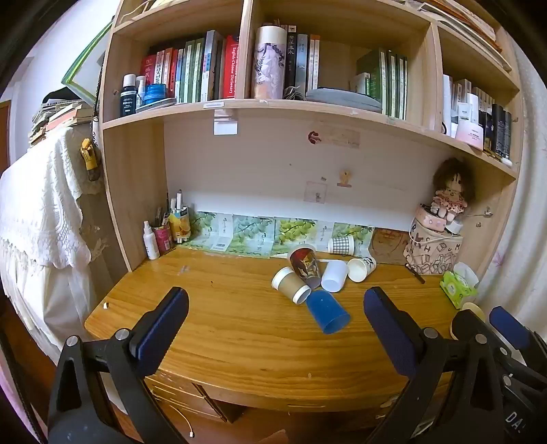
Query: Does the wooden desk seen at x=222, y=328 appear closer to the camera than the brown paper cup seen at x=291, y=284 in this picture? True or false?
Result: true
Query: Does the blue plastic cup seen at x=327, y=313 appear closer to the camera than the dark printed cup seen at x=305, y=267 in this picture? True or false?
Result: true
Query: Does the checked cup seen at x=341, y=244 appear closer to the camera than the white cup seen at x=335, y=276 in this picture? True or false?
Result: false
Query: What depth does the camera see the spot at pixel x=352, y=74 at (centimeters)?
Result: I'd estimate 48.3 centimeters.
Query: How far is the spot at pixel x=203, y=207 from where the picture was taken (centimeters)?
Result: Estimated at 75.2 centimeters.
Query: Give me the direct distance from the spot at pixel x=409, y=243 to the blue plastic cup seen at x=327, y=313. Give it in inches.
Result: The distance is about 19.5 inches.
